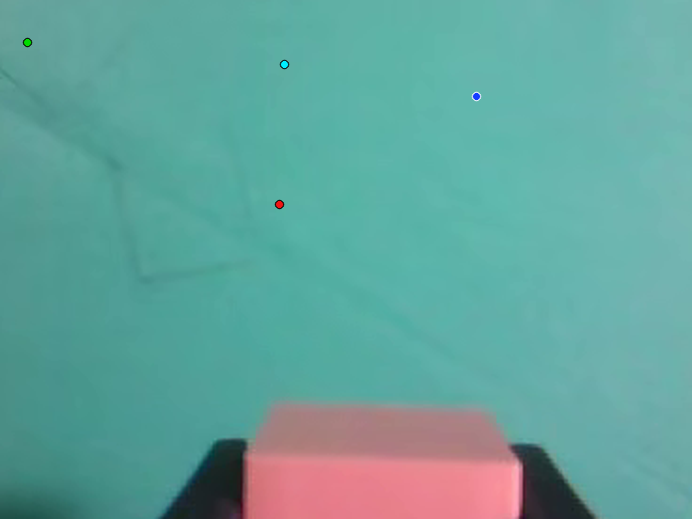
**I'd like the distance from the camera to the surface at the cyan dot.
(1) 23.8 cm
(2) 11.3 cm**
(1)

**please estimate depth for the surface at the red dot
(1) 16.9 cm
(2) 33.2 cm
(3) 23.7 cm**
(3)

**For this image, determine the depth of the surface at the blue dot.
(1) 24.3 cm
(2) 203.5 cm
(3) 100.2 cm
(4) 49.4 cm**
(1)

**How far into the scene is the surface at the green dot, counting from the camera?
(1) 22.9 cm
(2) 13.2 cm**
(1)

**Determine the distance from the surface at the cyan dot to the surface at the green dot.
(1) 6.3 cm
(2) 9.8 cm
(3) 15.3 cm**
(1)

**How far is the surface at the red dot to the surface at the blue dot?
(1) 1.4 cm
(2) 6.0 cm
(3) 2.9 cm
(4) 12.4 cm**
(2)

